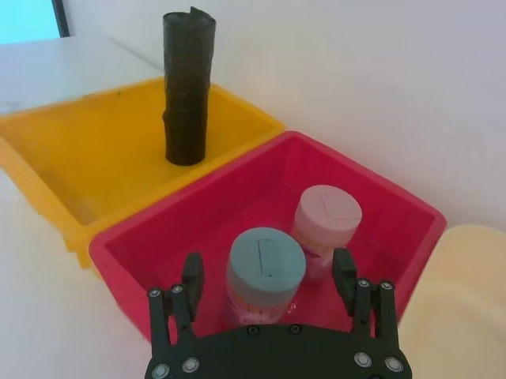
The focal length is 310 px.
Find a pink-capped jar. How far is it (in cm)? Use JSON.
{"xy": [327, 219], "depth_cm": 23.5}
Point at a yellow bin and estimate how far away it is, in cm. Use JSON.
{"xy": [84, 158], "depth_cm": 35.5}
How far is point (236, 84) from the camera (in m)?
0.465
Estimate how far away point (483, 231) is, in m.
0.268
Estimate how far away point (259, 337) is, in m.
0.109
